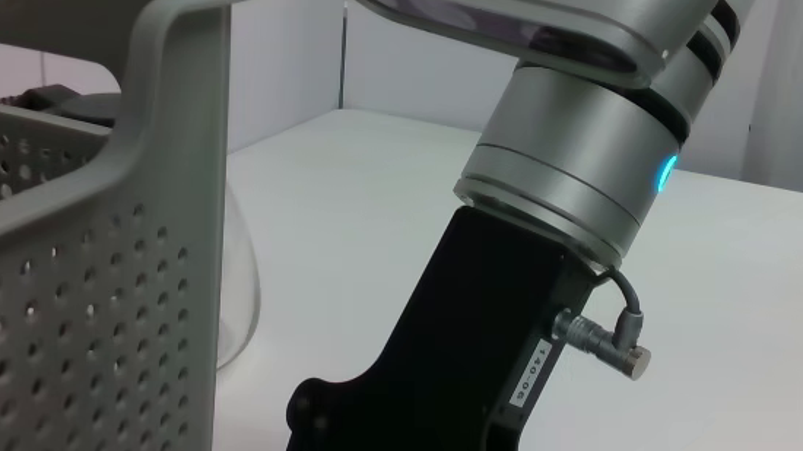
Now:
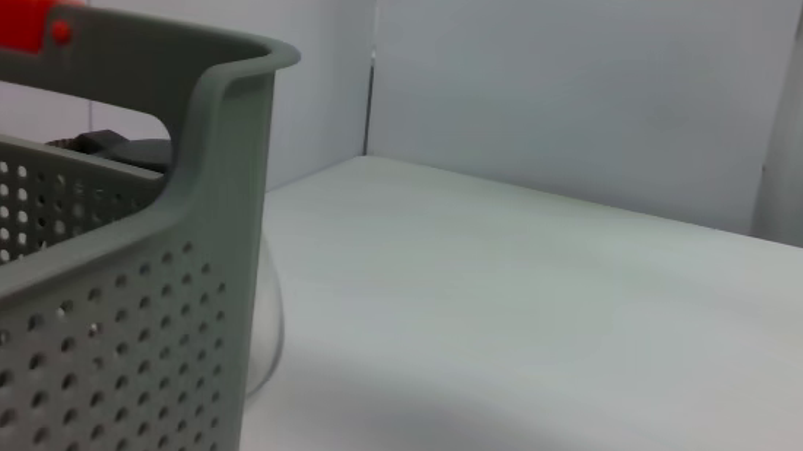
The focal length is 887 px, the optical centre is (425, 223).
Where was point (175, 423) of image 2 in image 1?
[137, 405]
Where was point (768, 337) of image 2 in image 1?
[766, 283]
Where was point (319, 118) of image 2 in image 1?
[290, 71]
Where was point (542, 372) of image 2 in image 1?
hidden
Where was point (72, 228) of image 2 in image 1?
[19, 192]
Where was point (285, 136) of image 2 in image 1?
[255, 90]
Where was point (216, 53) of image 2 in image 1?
out of view
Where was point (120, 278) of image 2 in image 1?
[58, 247]
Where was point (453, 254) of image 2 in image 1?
[436, 208]
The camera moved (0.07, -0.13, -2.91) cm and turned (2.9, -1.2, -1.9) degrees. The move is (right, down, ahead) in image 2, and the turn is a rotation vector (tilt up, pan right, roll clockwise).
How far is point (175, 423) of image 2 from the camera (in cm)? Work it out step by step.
Match in image 1: (137, 405)
Lens distortion: small
Without the rotation = (137, 405) rotated by (-2.9, 1.2, 1.9) degrees = (148, 441)
Parallax in x = 148 - 175 = -27 px
Pixels from centre = 148 - 425 = -277 px
Depth = (focal length * move right - pixels from centre * move ahead) / parallax = (887 * 0.07 - (-277) * (-2.91)) / (-27) = (62.09 - 806.07) / (-27) = -743.98 / (-27) = 27.6 cm
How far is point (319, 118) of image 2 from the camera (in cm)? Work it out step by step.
Match in image 1: (290, 71)
Lens distortion: small
Without the rotation = (290, 71) rotated by (-2.9, 1.2, 1.9) degrees = (314, 113)
Parallax in x = 314 - 319 = -5 px, too small to triangulate
Depth ≈ 81.8 cm
